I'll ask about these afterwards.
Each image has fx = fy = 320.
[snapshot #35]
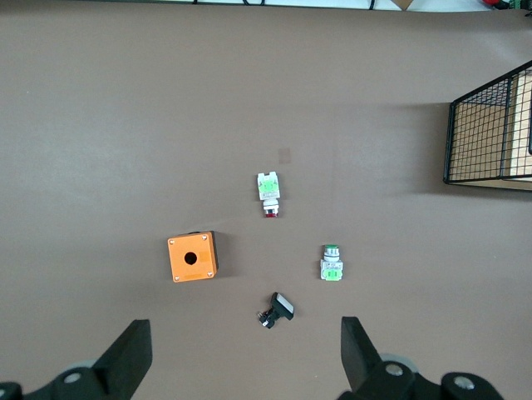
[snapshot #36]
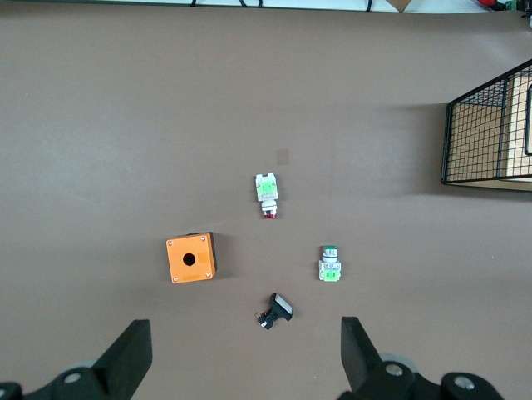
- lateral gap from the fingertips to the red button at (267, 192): Right: 7 millimeters.
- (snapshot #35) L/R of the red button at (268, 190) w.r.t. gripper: Right.
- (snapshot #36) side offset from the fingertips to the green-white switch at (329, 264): Right: 122 millimeters.
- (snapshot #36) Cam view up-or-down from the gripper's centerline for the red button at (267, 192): Up.
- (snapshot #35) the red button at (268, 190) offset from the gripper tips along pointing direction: 436 millimeters.
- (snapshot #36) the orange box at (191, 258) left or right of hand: Left.
